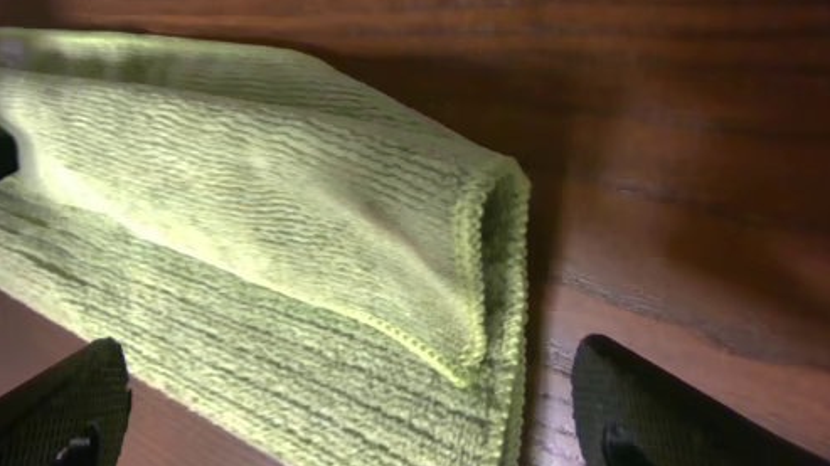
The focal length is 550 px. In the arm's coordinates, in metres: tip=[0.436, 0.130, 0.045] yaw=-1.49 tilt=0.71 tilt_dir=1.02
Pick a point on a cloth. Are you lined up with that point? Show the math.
Cloth: at (243, 219)
Where the gripper would land, going straight down: (438, 327)
Offset right in the picture ≈ -0.055 m
Offset up in the picture ≈ 0.023 m
Picture right, in the arm's axes = (cos(yaw), sin(yaw)) = (cos(-1.49), sin(-1.49)) = (0.081, -0.997)
Picture up, in the arm's axes = (-sin(yaw), cos(yaw)) = (0.997, 0.081)
Move = offset right · picture right + offset up · picture up = -0.055 · (0.081, -0.997) + 0.023 · (0.997, 0.081) = (0.018, 0.057) m
Goal = tip + move = (0.436, 0.130) + (0.018, 0.057) = (0.454, 0.187) m
Distance to move = √(0.018² + 0.057²) = 0.060 m
Lined up (within 0.02 m)? 0.060 ≥ 0.02, so no
